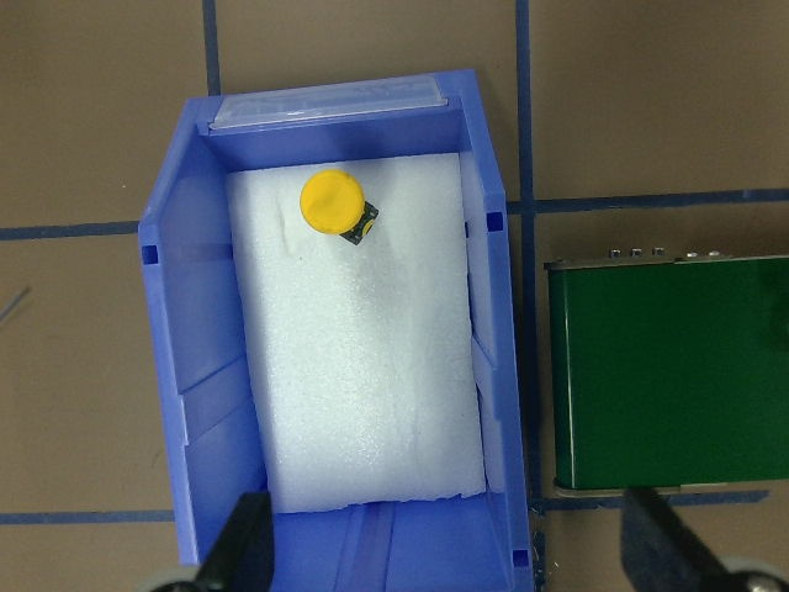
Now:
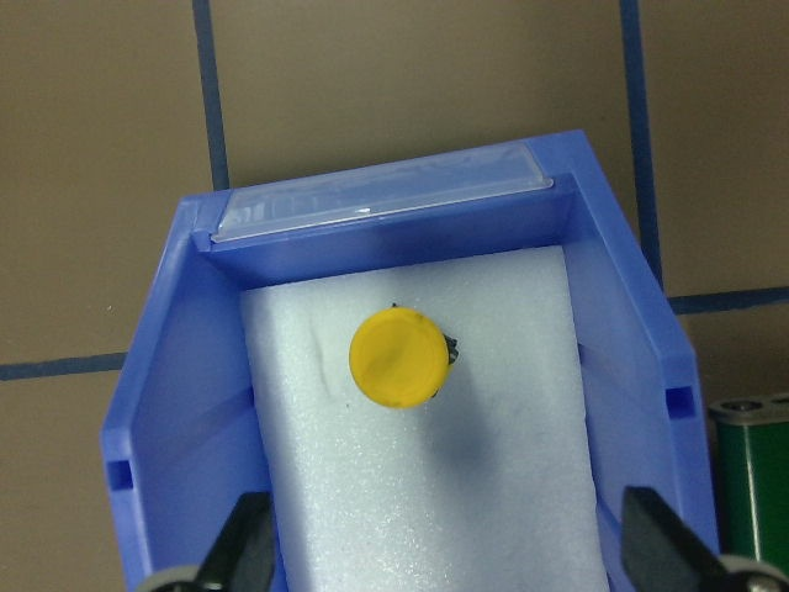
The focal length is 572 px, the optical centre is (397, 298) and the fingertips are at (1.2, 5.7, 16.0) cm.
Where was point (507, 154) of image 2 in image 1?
[420, 81]
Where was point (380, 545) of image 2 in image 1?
[319, 360]
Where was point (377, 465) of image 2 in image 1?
[320, 302]
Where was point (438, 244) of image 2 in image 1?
[370, 145]
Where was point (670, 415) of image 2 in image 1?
[488, 229]
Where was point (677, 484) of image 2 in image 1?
[489, 280]
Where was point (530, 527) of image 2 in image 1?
[425, 349]
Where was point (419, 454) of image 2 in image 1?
[350, 295]
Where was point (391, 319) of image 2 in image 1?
[328, 176]
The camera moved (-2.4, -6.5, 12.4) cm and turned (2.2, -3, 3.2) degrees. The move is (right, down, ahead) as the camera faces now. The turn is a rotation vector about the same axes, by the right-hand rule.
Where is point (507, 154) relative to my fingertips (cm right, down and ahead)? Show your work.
Match in image 1: (420, 81)
Lens distortion: small
With the camera's turn undone = (420, 81) rotated by (-2.2, 3, -3.2) degrees = (438, 103)
Disparity in x = 438 − 507 = -69 px
Pixels from centre = 438 − 397 = 41 px
Depth = (focal length × move right − pixels from centre × move ahead) / disparity = (572 × (-2.4) − 41 × 12.4) / (-69) = (-1372.8 − 508.4) / (-69) = -1881.2 / (-69) = 27.3 cm
Right of the camera = (x − centre x) × depth / focal length = (507 − 397) × 27.3 / 572 = 5.2 cm
Down from the camera = (y − centre y) × depth / focal length = (154 − 298) × 27.3 / 572 = -6.9 cm
Offset = (right, down, depth) − fingertips = (5.2, -6.9, 27.3) − (1.2, 5.7, 16.0) = (4.0, -12.6, 11.3) cm
Would the fingertips close on that exact spot? no
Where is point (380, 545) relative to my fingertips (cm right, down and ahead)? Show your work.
Match in image 1: (319, 360)
Lens distortion: small
With the camera's turn undone = (319, 360) rotated by (-2.2, 3, -3.2) degrees = (353, 385)
Disparity in y = 385 − 545 = -160 px
Pixels from centre = 385 − 298 = 87 px
Depth = (focal length × move down − pixels from centre × move ahead) / disparity = (572 × (-6.5) − 87 × 12.4) / (-160) = (-3718 − 1078.8) / (-160) = -4796.8 / (-160) = 30.0 cm
Right of the camera = (x − centre x) × depth / focal length = (380 − 397) × 30.0 / 572 = -0.9 cm
Down from the camera = (y − centre y) × depth / focal length = (545 − 298) × 30.0 / 572 = 13.0 cm
Offset = (right, down, depth) − fingertips = (-0.9, 13.0, 30.0) − (1.2, 5.7, 16.0) = (-2.1, 7.3, 14.0) cm
Would the fingertips close on that exact spot? no
